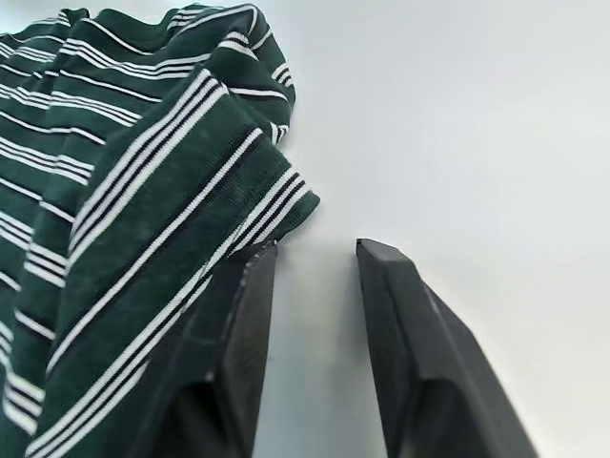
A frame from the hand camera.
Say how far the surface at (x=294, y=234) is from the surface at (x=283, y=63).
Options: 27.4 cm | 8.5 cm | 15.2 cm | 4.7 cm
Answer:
8.5 cm
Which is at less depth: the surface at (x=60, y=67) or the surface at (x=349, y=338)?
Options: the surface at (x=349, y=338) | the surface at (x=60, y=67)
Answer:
the surface at (x=349, y=338)
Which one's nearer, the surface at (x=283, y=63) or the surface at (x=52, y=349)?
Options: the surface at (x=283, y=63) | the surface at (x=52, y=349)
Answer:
the surface at (x=52, y=349)
